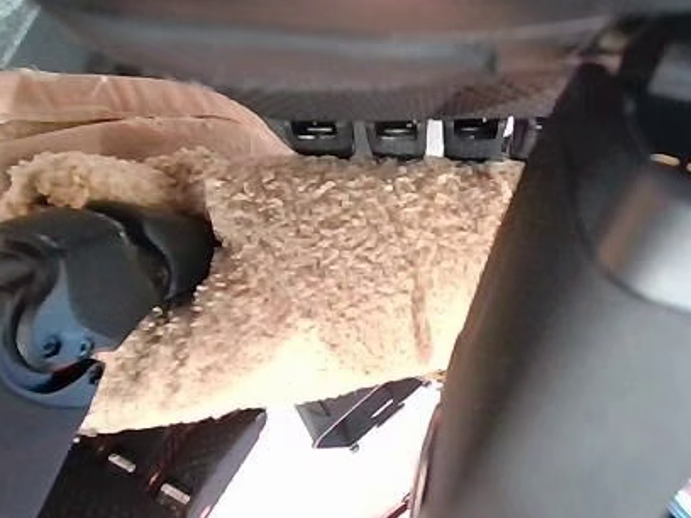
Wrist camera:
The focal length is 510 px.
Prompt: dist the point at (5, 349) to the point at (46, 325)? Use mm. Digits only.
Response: 6

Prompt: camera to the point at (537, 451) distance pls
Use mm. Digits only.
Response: 61

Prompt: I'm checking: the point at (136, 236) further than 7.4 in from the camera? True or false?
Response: false

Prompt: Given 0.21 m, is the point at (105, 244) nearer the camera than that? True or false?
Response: true

